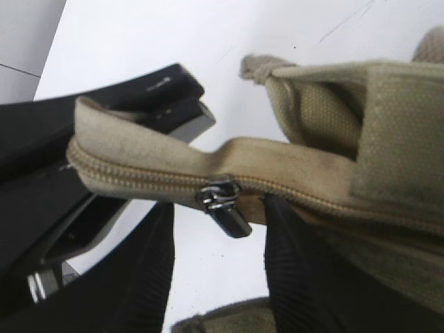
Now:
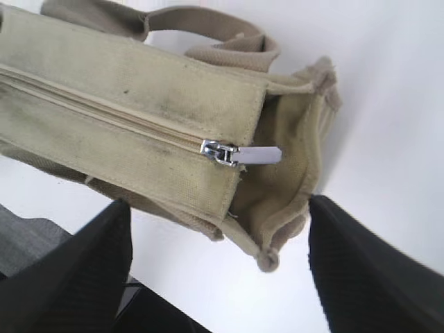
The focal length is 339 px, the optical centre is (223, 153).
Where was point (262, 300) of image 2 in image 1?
out of view
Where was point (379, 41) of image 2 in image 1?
out of view
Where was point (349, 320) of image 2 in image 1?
on the gripper
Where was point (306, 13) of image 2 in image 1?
out of view
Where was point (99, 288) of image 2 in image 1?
on the gripper
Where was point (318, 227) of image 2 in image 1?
on the gripper
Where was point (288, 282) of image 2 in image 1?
out of view
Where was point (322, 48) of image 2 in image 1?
out of view
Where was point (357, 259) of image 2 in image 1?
on the gripper
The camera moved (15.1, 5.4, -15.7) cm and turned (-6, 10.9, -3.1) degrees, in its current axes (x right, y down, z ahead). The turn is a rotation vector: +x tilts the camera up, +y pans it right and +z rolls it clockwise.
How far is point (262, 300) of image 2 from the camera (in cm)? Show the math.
In image 1: out of view, so can't triangulate
Depth by eye ≈ 37.2 cm
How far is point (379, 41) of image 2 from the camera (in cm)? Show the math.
In image 1: out of view, so can't triangulate
Depth by eye ≈ 32.6 cm
